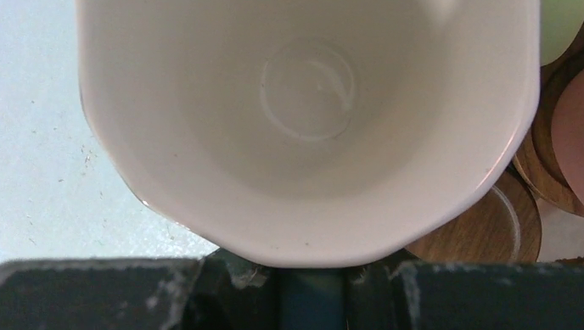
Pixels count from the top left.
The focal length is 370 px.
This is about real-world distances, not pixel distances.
(1) Work out how far pixel (59, 125) is from pixel (169, 81). No need to be exact.
Solution: 192mm
(2) I need to know if pixel (88, 8) is closer than 30mm to the camera. Return a boolean.
Solution: false
(3) What's the distance to pixel (21, 66) from the camera position? No need to be exact.
Solution: 238mm
(4) Give me the depth of pixel (59, 125). No need to be exact.
Solution: 240mm
(5) Along the optical axis, what's the offset from pixel (171, 30) to pixel (50, 8)? No need to be exact.
Solution: 132mm
(6) i need the depth for pixel (154, 155)
No need to be exact.
Solution: 75mm
(7) In this photo, does pixel (169, 81) lie less than 50mm from the point the shot was taken from? Return a boolean.
Solution: false
(8) Q: distance between pixel (50, 8) and pixel (154, 155)? No need to be exact.
Solution: 208mm
